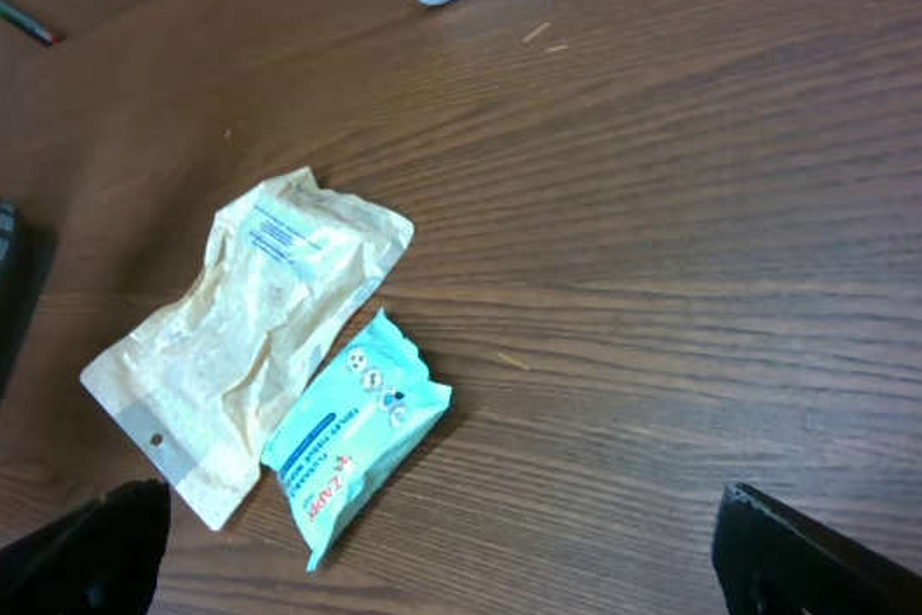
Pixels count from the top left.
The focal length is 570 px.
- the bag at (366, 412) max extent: 0.107 m.
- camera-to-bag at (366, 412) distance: 0.298 m.
